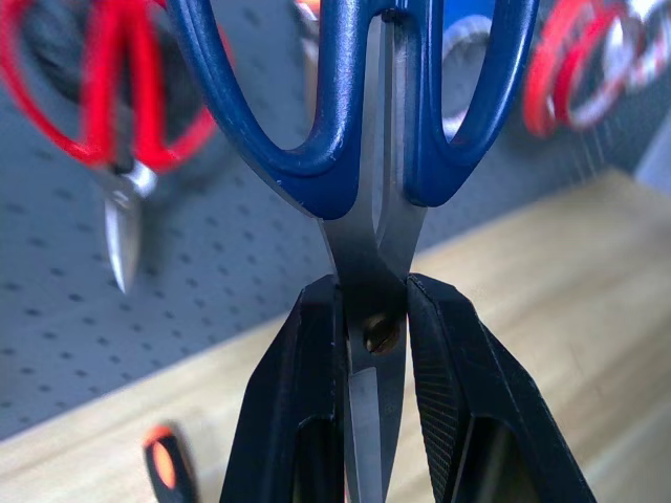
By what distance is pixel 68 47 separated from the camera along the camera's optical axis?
0.576 feet

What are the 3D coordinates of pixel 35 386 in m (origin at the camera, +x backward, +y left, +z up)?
(-0.301, 0.222, -0.097)

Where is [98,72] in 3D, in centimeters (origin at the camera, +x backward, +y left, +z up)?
(-17.8, 10.3, 8.0)

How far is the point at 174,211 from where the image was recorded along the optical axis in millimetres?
265

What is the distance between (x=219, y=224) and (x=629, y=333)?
389 millimetres

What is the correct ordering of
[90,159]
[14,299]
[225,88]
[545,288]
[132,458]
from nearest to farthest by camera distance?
[225,88] < [90,159] < [14,299] < [132,458] < [545,288]

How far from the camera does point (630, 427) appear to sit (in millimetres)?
324

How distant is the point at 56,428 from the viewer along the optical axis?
31.7 centimetres

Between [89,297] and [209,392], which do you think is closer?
[89,297]

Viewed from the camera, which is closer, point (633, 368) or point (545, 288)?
point (633, 368)

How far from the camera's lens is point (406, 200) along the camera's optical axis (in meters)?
0.09

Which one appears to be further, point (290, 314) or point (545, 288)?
point (545, 288)

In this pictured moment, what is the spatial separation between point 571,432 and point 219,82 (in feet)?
1.21

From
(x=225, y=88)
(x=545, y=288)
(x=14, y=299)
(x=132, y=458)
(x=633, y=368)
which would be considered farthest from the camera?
(x=545, y=288)

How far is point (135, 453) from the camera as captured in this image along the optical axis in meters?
0.30

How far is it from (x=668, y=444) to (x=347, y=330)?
1.184ft

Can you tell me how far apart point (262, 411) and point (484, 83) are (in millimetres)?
78

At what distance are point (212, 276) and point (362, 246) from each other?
0.25 meters

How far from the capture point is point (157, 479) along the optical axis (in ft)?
0.90

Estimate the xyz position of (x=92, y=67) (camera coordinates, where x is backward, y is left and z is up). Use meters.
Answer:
(-0.178, 0.106, 0.083)

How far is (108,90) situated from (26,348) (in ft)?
0.66

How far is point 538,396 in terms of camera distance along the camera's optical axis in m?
0.06

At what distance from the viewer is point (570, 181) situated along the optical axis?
0.55 meters
